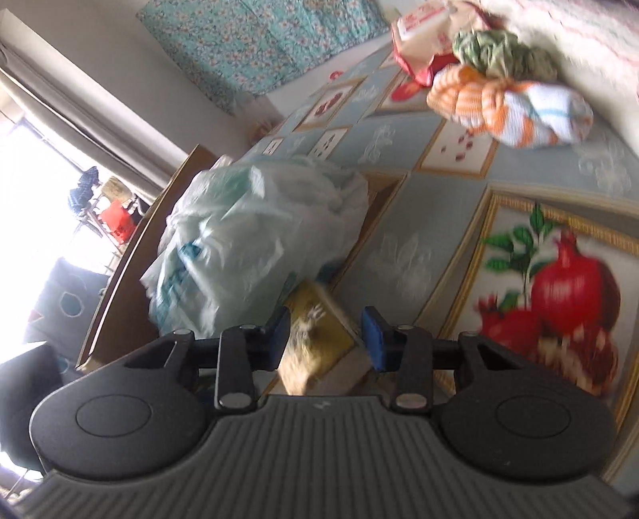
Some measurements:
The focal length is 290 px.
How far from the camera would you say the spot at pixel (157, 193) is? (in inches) Approximately 66.6 in.
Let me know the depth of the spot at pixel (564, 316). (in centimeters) Approximately 10.1 cm.
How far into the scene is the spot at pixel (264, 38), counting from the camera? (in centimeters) Approximately 151.4 cm.
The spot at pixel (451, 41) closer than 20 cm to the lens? No.
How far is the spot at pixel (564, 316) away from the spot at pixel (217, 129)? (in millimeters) Approximately 2058 mm.
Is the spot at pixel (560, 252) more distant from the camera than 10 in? No.
